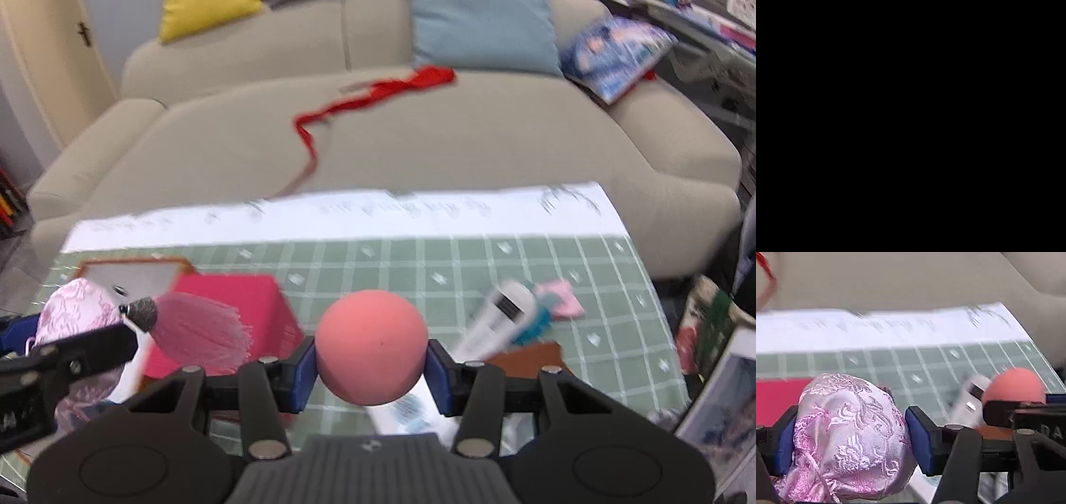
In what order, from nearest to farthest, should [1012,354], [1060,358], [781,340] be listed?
[781,340] → [1012,354] → [1060,358]

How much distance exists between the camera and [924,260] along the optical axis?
0.809m

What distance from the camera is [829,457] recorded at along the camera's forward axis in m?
0.114

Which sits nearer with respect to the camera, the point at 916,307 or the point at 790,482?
the point at 790,482

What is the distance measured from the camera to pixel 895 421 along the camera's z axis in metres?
0.133

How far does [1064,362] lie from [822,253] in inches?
33.02

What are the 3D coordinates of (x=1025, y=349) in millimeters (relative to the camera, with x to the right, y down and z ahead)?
(249, -56, 668)

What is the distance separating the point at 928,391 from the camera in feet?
1.717

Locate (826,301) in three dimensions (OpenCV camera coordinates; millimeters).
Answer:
(-168, -153, 627)

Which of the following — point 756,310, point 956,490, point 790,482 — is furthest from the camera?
point 756,310

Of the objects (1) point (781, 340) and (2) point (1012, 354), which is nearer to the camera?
(1) point (781, 340)

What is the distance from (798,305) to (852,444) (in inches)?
21.74

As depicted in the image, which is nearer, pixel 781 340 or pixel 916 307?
pixel 781 340

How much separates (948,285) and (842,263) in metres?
0.261

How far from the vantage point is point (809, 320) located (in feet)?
1.839

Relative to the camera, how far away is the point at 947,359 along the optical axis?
0.582 meters

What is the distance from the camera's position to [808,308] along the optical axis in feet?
1.984

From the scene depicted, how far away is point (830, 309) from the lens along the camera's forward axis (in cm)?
60.7

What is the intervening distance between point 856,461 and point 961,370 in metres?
0.472

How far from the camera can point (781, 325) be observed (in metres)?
0.536

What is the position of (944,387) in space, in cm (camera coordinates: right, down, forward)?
(5.6, 1.6, 53.7)

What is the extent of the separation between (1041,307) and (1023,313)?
0.077 m

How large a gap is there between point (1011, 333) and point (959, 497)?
668 millimetres
